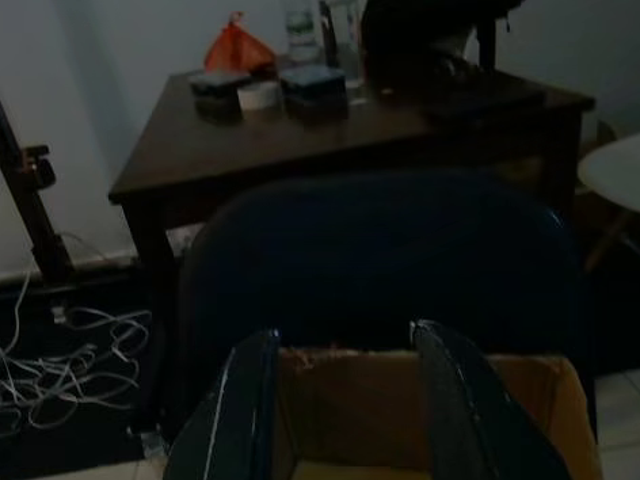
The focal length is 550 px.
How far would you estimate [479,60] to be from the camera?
1217mm

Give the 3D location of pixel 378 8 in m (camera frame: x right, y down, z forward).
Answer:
(0.124, -0.485, 1.188)

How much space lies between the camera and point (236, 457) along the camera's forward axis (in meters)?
0.07

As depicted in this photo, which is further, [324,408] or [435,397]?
[324,408]

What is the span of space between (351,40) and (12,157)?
1.01 m

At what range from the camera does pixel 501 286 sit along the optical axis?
20.83 inches

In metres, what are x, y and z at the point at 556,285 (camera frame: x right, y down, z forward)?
(0.220, 0.043, 0.519)

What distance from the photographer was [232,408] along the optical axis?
7.8 cm

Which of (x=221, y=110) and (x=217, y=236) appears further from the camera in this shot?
(x=221, y=110)

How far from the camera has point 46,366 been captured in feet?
4.89

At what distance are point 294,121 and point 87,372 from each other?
966 millimetres

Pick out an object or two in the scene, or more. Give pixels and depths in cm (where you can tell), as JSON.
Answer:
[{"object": "orange bag", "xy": [239, 48], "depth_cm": 136.4}, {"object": "black bag", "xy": [431, 14]}]

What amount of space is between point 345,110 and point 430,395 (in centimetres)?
86.1

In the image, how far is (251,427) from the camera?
7.4 cm

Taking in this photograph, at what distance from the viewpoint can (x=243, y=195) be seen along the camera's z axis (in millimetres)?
585

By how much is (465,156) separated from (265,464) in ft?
2.53

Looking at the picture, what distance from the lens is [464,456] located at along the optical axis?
0.08 m

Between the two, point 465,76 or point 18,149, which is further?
point 18,149
